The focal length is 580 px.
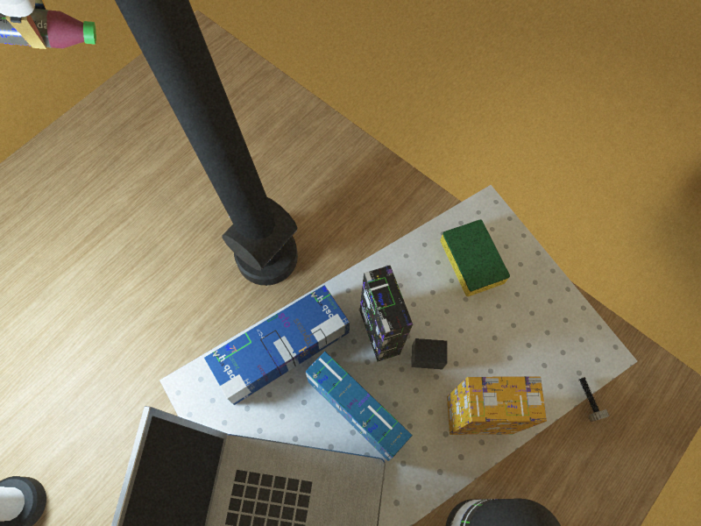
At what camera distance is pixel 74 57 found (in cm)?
209.6

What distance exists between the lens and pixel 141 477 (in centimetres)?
65.2

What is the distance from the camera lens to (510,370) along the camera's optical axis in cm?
91.3

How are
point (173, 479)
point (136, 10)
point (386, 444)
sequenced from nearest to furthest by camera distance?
point (136, 10)
point (173, 479)
point (386, 444)

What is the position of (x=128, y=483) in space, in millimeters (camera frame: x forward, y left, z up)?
(631, 242, -240)

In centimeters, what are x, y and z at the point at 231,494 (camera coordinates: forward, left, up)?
(82.5, 16.9, -32.8)

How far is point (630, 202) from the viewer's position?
1913mm

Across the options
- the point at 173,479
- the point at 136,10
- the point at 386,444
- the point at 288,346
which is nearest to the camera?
the point at 136,10

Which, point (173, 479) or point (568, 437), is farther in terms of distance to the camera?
point (568, 437)

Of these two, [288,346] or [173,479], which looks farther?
[288,346]

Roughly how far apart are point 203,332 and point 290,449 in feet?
0.758

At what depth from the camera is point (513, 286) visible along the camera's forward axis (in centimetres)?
96.7

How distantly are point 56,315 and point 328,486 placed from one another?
20.08 inches

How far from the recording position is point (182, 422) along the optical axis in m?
0.733

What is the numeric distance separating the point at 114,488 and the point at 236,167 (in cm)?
50.4

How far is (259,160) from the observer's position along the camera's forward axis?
1.049 metres

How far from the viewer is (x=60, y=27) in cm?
79.6

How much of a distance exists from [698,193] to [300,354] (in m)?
1.671

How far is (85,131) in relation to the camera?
1066 millimetres

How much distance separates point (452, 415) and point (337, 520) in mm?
219

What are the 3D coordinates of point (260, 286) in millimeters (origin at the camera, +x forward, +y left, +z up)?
(958, 148, -38)

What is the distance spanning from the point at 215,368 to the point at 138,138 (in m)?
0.481

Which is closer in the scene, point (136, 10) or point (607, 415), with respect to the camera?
point (136, 10)
